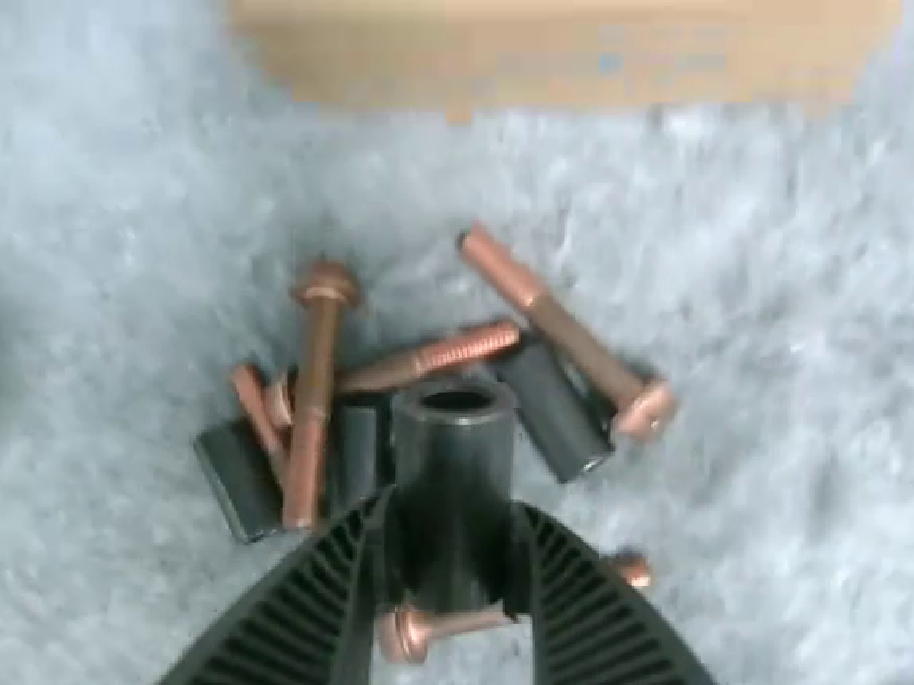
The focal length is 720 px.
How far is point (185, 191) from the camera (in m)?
0.228
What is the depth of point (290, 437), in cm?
21.2
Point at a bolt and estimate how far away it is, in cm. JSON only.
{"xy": [647, 405], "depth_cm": 17.9}
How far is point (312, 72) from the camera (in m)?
0.191
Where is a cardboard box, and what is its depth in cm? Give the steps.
Location: (459, 56)
Edge pixels: (258, 57), (867, 57)
Span in pixels = 867 - 258 = 609 px
Actual span: about 14.6 cm
Distance = focal length * actual span / span in pixels = 720 * 14.6 / 609 = 17.3 cm
